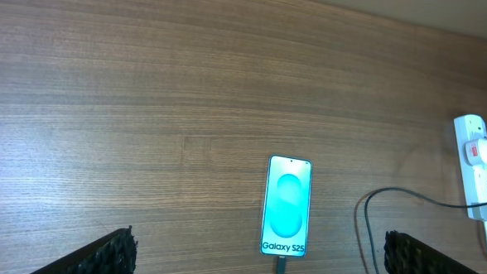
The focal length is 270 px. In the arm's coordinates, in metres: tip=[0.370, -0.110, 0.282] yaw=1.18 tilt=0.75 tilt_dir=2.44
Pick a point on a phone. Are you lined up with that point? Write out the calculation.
Phone: pixel (287, 193)
Going straight down, the gripper lands at: (205, 224)
Offset right in the picture ~ 0.119 m
Offset up in the picture ~ 0.046 m
Picture right, in the arm's axes = (cos(yaw), sin(yaw)) = (cos(1.18), sin(1.18)) = (0.381, 0.925)
Picture up, in the arm's axes = (-sin(yaw), cos(yaw)) = (-0.925, 0.381)
Move = offset right * picture right + offset up * picture up = 0.119 * (0.381, 0.925) + 0.046 * (-0.925, 0.381) = (0.003, 0.128) m
New position = tip + move = (0.370, -0.110) + (0.003, 0.128) = (0.373, 0.018) m
Distance to move = sqrt(0.003**2 + 0.128**2) = 0.128 m
Lined up (within 0.02 m)? 0.128 >= 0.02, so no
